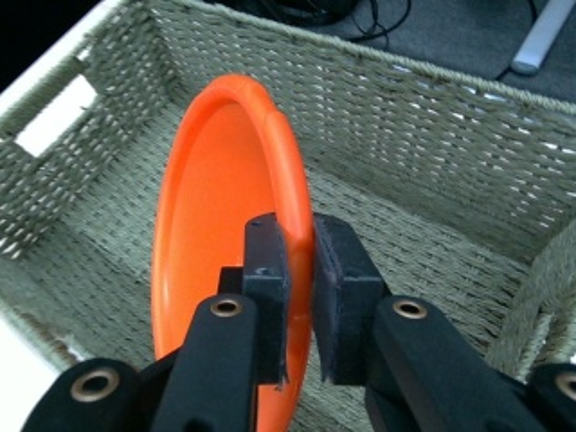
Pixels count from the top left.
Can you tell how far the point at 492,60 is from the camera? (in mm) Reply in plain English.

It's about 1448 mm away.

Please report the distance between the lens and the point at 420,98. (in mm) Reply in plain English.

Roughly 266 mm.

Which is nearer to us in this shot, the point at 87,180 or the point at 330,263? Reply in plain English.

Pretty sure it's the point at 330,263.

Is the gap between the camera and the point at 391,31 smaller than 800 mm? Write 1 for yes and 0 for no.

0

